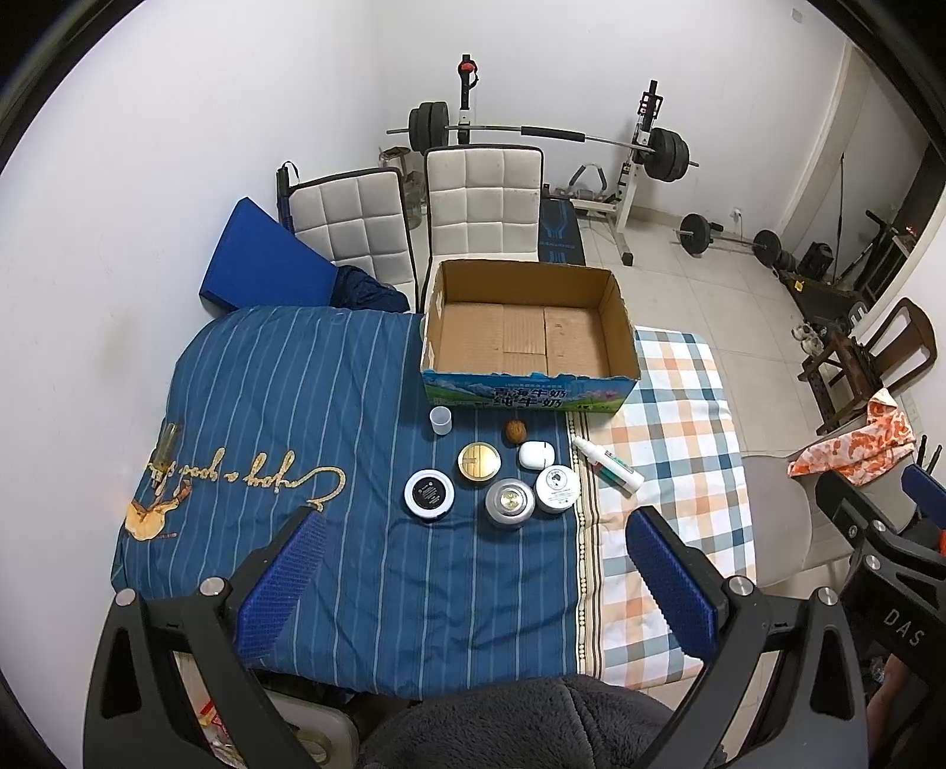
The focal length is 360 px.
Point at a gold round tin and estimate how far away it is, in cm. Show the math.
Location: (479, 462)
Endpoints: (457, 462), (501, 462)
Apparent span = 501 - 457 = 44 px
Actual span ≈ 6.3 cm
Depth = focal length × actual span / apparent span = 360 × 6.3 / 44 = 51.5 cm
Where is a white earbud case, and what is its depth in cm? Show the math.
Location: (535, 456)
Endpoints: (518, 455), (554, 455)
Apparent span = 554 - 518 = 36 px
Actual span ≈ 5.6 cm
Depth = focal length × actual span / apparent span = 360 × 5.6 / 36 = 56.0 cm
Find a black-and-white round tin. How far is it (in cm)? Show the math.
Location: (430, 494)
Endpoints: (429, 469), (429, 520)
Apparent span = 520 - 469 = 51 px
Actual span ≈ 7.4 cm
Depth = focal length × actual span / apparent span = 360 × 7.4 / 51 = 52.2 cm
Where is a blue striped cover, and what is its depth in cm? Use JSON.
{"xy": [284, 403], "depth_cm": 58.1}
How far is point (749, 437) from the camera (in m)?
1.32
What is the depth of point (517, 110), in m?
1.53
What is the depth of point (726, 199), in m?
1.80
